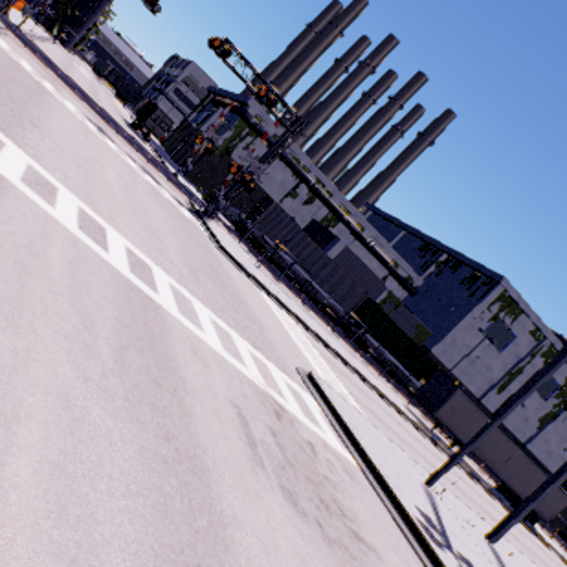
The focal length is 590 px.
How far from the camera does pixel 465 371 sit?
6912 cm

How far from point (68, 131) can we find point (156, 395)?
1598cm

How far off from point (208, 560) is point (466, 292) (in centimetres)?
6601

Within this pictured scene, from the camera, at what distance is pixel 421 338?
67579 mm

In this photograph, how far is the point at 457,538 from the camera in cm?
1647

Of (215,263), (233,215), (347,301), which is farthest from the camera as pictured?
(233,215)

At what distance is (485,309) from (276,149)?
37.5m

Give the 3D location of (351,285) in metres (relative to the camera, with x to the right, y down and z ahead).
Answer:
(5.36, -0.04, 50.99)

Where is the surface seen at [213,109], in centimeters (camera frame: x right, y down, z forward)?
(-911, -2222, 7233)

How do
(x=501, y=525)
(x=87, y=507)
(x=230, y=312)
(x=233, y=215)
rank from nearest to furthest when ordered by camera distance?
1. (x=87, y=507)
2. (x=230, y=312)
3. (x=501, y=525)
4. (x=233, y=215)

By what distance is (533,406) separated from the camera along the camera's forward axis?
74.2 metres

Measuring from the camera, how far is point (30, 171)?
11.5m

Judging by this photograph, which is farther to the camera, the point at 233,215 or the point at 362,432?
the point at 233,215

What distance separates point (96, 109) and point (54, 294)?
33070mm

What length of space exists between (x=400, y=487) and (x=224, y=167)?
165 feet

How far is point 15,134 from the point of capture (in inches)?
512

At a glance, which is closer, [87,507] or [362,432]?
[87,507]

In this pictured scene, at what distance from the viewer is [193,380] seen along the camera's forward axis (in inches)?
375

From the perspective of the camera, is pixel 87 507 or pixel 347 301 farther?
pixel 347 301

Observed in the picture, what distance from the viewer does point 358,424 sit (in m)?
18.4

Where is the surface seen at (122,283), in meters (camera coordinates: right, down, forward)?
(-3.02, -0.02, 10.54)

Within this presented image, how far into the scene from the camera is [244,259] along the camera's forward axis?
34695mm

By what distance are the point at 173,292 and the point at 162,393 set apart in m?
5.70
